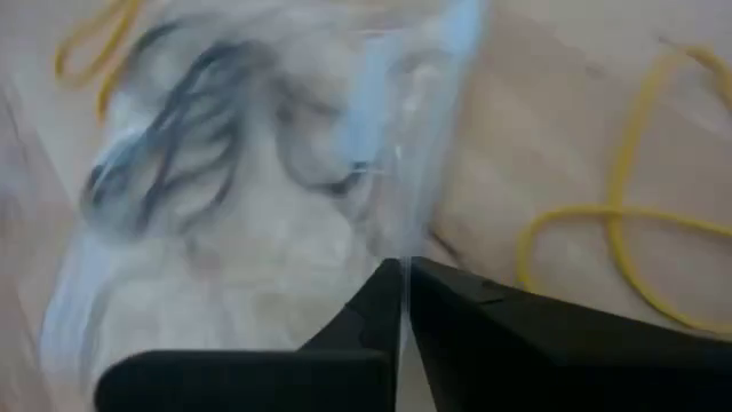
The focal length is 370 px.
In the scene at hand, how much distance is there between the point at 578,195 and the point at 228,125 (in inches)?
4.82

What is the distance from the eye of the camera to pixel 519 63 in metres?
0.112

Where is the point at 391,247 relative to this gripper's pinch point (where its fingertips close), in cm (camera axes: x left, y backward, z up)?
(0.3, -0.5, 0.6)

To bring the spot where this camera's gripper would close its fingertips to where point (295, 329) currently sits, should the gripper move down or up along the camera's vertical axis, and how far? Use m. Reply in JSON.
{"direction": "down", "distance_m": 0.020}

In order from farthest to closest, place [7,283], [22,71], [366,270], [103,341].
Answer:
[22,71], [7,283], [103,341], [366,270]

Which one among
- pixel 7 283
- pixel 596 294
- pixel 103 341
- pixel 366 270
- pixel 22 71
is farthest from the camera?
pixel 22 71

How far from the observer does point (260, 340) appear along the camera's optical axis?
119mm

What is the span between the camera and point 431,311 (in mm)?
72

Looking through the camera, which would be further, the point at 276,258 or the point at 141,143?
the point at 141,143

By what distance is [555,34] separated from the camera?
11.1 centimetres

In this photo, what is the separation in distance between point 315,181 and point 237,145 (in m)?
0.037

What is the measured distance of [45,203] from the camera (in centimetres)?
17.0

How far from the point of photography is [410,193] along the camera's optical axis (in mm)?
116

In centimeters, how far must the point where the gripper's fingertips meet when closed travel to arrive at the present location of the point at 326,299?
2.6

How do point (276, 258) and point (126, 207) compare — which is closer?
point (276, 258)

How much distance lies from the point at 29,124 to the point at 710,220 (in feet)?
0.919

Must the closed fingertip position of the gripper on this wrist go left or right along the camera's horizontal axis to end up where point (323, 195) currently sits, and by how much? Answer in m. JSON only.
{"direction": "left", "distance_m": 0.025}

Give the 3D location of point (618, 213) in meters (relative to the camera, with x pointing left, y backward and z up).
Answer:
(-0.065, -0.095, -0.002)

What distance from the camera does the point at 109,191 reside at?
6.17 inches

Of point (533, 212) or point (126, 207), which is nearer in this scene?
point (533, 212)

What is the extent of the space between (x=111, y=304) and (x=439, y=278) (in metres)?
0.130

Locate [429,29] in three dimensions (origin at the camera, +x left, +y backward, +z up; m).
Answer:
(-0.021, -0.125, 0.060)

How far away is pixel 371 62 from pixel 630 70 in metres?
0.078

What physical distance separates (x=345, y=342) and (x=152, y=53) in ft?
0.557

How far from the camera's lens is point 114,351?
0.135 m

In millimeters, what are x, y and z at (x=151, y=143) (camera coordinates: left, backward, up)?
(91, -154, 27)

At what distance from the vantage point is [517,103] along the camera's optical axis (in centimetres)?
11.0
